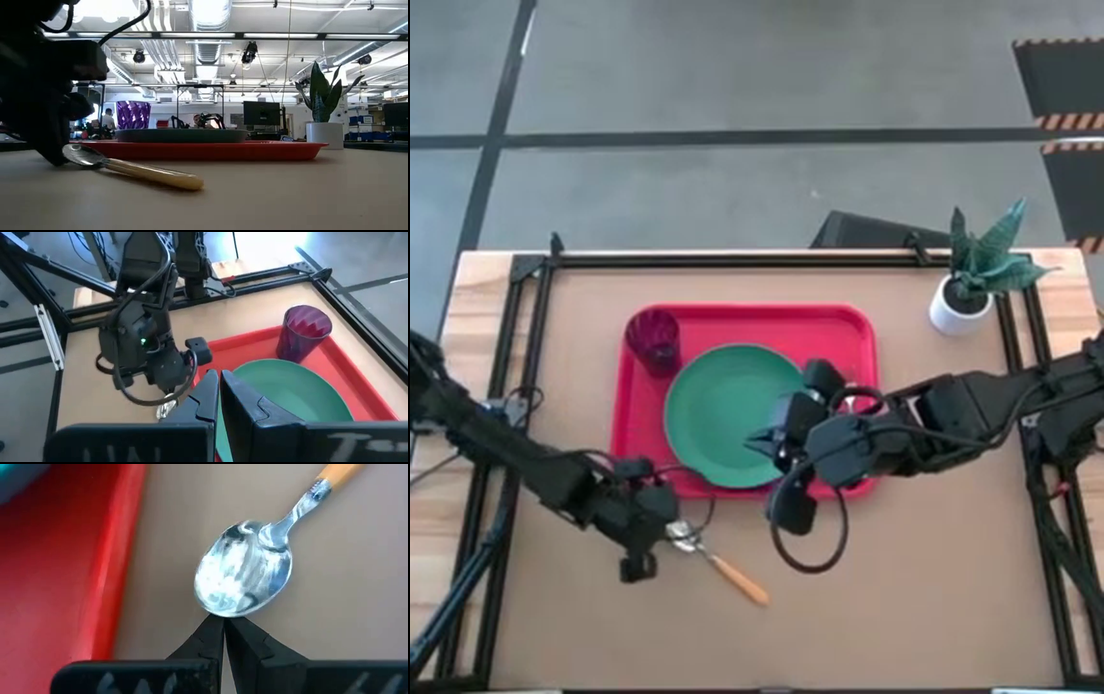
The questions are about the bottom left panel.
[request] Is point x=259, y=645 at a shallower depth than point x=230, y=546? Answer in JSON.
[reply] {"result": true}
[request] Give me the depth of the spoon at pixel x=245, y=576. Report lengths in cm. Answer in JSON.
[reply] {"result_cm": 9.8}
[request] What distance separates point x=272, y=604 from the camera in cm? Answer in JSON.
[reply] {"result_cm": 11.9}
[request] Tell me how far into the scene point x=7, y=607 sits, measured from the camera. Report lengths in cm. Answer in JSON.
[reply] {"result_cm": 10.1}
